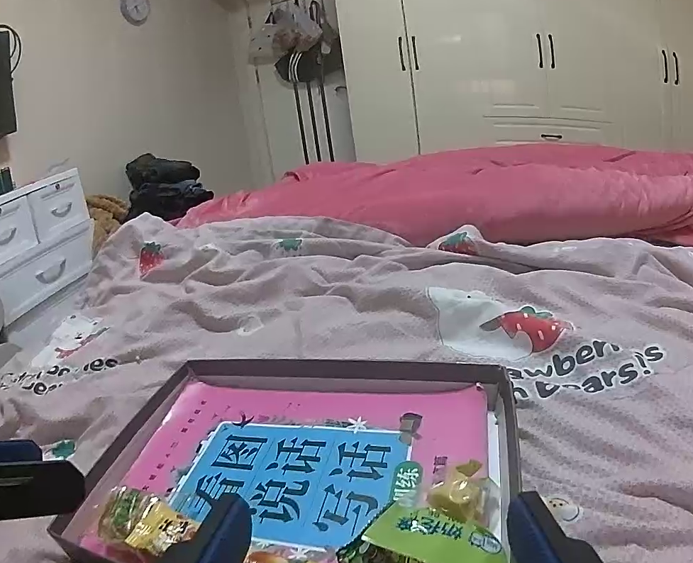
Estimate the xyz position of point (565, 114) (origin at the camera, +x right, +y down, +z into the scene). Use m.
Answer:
(1.241, -1.066, 2.233)

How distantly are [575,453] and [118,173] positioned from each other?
237.5cm

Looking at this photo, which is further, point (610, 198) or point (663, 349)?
point (610, 198)

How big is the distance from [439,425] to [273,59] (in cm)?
343.6

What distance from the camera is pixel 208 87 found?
2805 mm

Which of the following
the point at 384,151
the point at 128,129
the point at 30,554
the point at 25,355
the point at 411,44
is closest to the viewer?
the point at 30,554

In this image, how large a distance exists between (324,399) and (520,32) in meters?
2.579

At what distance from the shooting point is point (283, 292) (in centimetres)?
57.0

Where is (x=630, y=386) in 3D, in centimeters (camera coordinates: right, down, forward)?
(22.6, 7.2, 28.6)

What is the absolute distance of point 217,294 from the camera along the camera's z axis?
550mm

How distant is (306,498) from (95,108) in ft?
7.567

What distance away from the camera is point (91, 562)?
20.0 centimetres

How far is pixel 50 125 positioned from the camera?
158.6cm

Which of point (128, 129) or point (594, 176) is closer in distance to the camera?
point (594, 176)

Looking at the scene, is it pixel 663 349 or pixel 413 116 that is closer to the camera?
pixel 663 349

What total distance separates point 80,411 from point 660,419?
0.523m

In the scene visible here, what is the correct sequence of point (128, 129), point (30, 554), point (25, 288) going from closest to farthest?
point (30, 554) → point (25, 288) → point (128, 129)

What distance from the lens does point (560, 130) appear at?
227.9cm

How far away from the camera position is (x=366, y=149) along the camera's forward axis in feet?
8.712

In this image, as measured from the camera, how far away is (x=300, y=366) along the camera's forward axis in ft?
1.251

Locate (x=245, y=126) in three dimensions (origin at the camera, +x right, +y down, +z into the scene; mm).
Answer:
(-812, -1283, 3325)

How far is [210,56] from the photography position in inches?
109.97

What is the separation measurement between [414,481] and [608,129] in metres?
2.668
